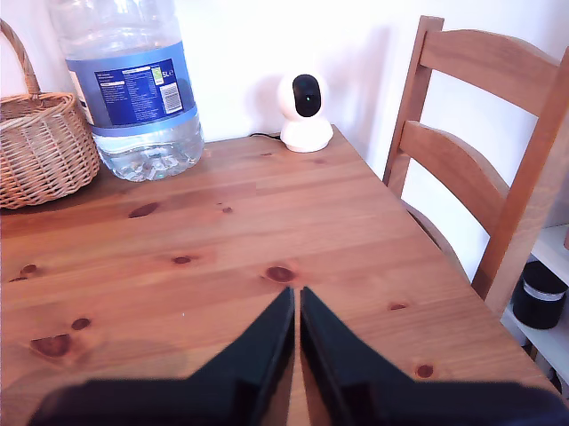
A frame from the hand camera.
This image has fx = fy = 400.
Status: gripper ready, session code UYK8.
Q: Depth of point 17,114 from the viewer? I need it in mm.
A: 590
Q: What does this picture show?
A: It shows a gripper's view of a wooden table with a few items along its back edge and a chair beside it.
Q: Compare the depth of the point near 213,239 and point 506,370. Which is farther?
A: point near 213,239
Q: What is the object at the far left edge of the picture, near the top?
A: It is a wicker basket with a handle.
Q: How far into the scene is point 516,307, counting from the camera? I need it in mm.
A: 978
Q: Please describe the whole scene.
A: A wooden table with dark knots stands against a white wall, with a wicker basket, a large clear water bottle and a small white camera-like device along its back edge. A wooden chair is at the right side of the table, and a dark round container sits on a white surface beyond it. The dark, blurry fingers of the gripper show at the bottom of the picture.
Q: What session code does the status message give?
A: UYK8
